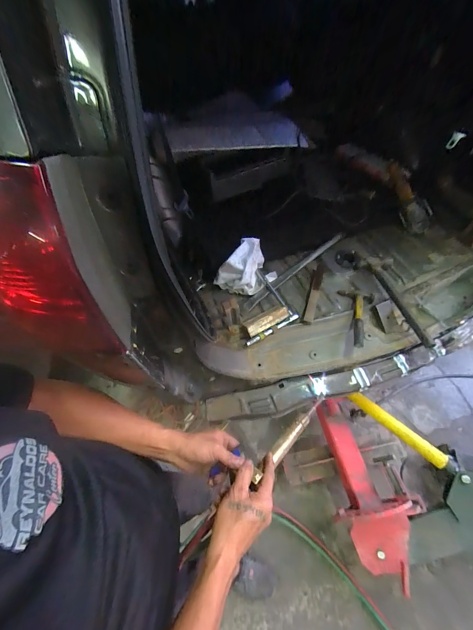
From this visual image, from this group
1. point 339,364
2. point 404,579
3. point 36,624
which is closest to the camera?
point 36,624

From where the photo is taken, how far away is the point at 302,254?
35.83 inches

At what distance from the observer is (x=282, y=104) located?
127.3 centimetres

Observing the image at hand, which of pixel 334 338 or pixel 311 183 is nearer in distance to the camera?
pixel 334 338

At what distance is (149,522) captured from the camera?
31.0 centimetres

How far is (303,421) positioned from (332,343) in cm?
26.4

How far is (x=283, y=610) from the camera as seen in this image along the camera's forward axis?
2.977 ft

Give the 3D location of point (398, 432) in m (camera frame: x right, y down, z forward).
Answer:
(0.666, 0.482, 0.971)

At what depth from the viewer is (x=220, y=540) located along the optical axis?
0.32 m

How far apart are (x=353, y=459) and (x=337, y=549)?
14.28 inches

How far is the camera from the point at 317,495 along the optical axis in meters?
1.11

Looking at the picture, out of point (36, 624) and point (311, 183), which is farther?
point (311, 183)

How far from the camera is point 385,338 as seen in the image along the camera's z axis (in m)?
0.71

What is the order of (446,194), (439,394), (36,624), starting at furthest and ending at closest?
1. (439,394)
2. (446,194)
3. (36,624)

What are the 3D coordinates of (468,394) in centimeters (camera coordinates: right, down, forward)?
(129.1, 44.1, 131.6)

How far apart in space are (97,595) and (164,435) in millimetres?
220

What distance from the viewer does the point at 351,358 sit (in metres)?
0.66

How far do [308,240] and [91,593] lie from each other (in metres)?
0.98

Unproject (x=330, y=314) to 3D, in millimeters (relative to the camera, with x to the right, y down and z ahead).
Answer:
(303, -2, 761)

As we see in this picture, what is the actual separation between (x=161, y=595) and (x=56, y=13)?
591 mm

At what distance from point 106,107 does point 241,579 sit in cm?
139.7

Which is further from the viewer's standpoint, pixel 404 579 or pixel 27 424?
pixel 404 579

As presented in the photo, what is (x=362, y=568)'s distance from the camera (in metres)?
0.91
